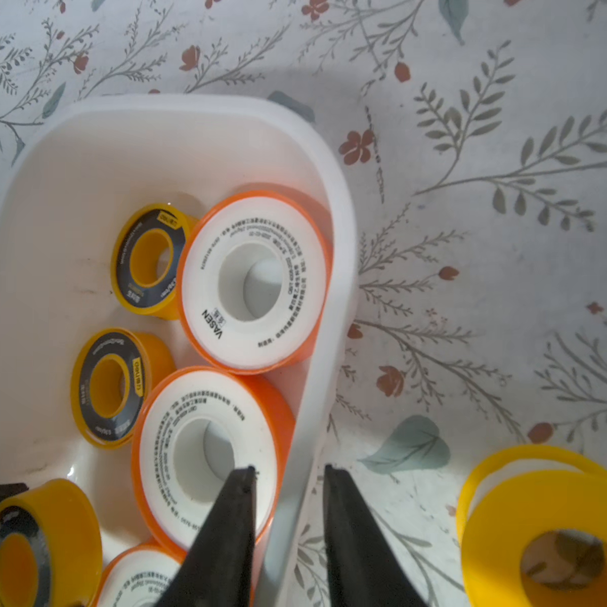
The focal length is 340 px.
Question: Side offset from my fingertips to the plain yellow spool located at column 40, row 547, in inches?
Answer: 3.8 in to the left

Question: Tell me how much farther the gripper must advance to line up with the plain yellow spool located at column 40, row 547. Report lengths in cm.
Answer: 1.5 cm

